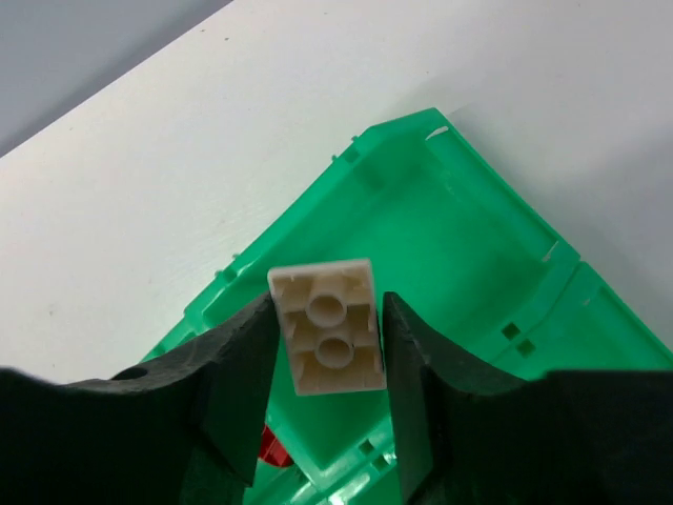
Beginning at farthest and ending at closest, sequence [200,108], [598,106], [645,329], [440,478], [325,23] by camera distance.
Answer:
1. [200,108]
2. [325,23]
3. [598,106]
4. [645,329]
5. [440,478]

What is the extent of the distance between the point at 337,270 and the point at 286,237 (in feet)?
0.280

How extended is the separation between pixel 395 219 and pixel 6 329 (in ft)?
1.164

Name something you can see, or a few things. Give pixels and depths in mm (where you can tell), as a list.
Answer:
- cream lego [326, 326]: 137 mm
- red lego [273, 450]
- green tray [462, 242]: 265 mm

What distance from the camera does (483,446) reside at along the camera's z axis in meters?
0.051

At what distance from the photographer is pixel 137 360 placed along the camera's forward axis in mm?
328

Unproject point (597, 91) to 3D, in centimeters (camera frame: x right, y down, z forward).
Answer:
(15.1, -9.6, 24.4)

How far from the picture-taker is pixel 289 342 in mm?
141

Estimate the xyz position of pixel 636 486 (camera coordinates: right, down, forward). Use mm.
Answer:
(20, 16, 29)

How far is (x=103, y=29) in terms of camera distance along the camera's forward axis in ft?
0.961

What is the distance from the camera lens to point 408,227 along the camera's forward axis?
0.899ft

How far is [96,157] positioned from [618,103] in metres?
0.377

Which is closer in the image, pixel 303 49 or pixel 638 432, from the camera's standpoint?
pixel 638 432

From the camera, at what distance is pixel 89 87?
1.098ft

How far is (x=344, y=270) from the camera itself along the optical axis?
5.38 inches

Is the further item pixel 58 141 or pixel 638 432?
pixel 58 141

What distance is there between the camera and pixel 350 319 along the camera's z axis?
14.0 centimetres

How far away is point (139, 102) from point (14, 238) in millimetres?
168
